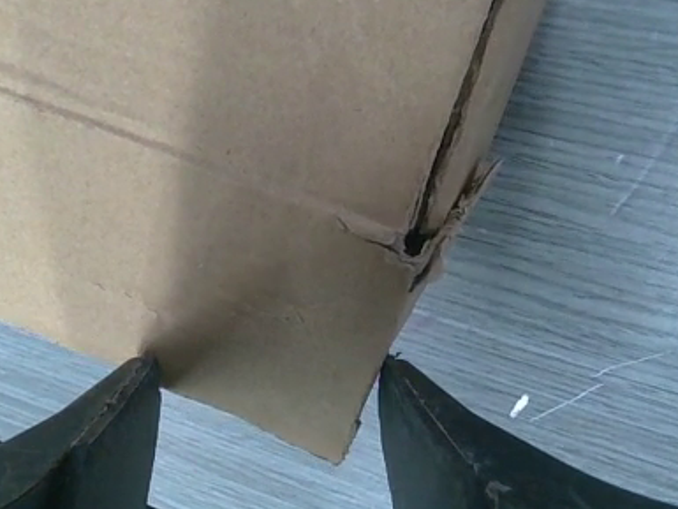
Query: Find the distance between the surface at x=110, y=231 and the camera. (Unit: centimetres) Use a full sentence.
Result: The scene depth at the surface at x=110, y=231 is 13.4 cm.
Query: Which is further off, the surface at x=418, y=330 or the surface at x=73, y=270? Use a full sentence.
Result: Measured from the camera, the farther of the surface at x=418, y=330 and the surface at x=73, y=270 is the surface at x=418, y=330.
Query: Estimate depth: the surface at x=76, y=118. (Unit: centimetres) Use a full sentence.
Result: The range from the camera to the surface at x=76, y=118 is 12.6 cm.
Query: For this image, determine the depth of the surface at x=314, y=140. (Unit: centimetres) Use a full sentence.
Result: The surface at x=314, y=140 has a depth from the camera of 11.8 cm.
Query: What is the distance between the camera and the surface at x=143, y=268? (Unit: centimetres) Use a full sentence.
Result: In camera coordinates, the surface at x=143, y=268 has a depth of 13.5 cm.
Query: Let me know the depth of the surface at x=404, y=296. (Unit: centimetres) Use a full sentence.
Result: The camera is separated from the surface at x=404, y=296 by 12.5 cm.
